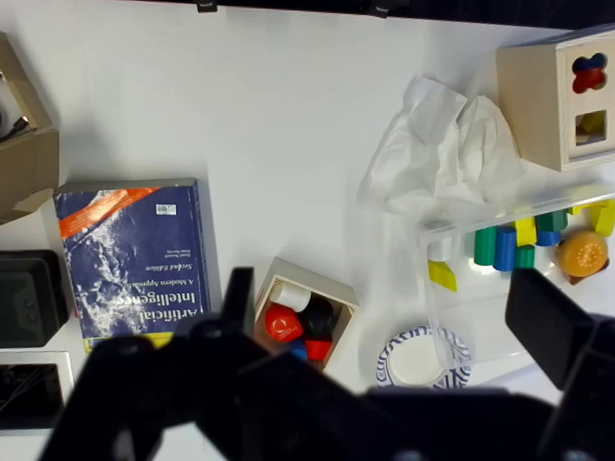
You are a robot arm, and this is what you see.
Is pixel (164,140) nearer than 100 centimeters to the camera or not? Yes
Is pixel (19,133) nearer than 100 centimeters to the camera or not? Yes
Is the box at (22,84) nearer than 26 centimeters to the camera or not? No
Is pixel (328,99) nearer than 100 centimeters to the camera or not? Yes
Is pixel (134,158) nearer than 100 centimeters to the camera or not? Yes
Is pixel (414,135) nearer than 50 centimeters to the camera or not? No
